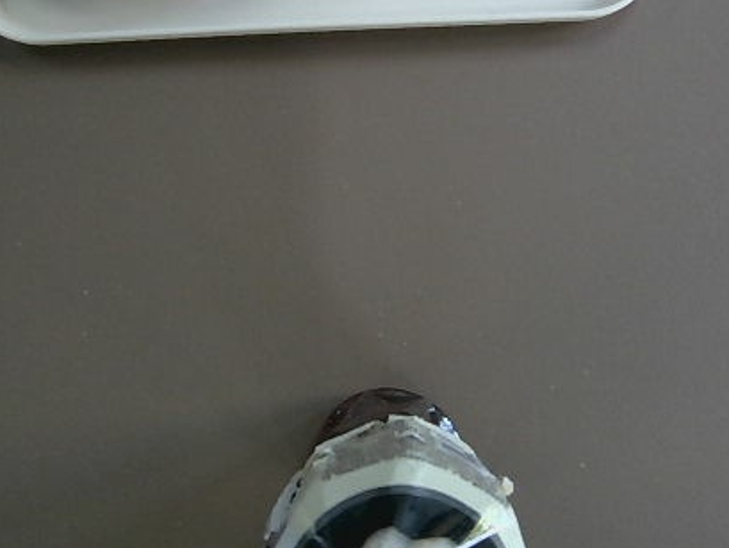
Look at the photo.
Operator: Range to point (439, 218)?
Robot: Roughly 14.2 inches.
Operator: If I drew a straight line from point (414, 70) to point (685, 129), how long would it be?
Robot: 4.8 inches
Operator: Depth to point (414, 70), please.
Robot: Estimated at 14.3 inches.
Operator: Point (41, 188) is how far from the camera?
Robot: I'd estimate 14.3 inches.
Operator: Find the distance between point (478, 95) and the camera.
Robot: 14.3 inches from the camera.
